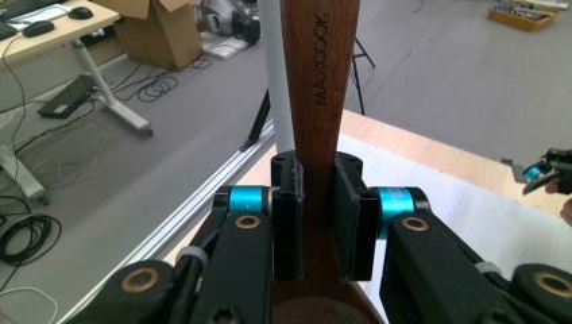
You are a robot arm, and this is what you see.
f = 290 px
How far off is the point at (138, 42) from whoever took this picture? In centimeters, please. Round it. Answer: 205
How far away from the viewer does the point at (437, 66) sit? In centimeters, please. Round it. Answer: 194
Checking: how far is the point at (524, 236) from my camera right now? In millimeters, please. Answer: 459
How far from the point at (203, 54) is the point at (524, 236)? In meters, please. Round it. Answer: 2.21
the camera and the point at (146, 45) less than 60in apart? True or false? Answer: False
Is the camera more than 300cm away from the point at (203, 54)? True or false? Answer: False
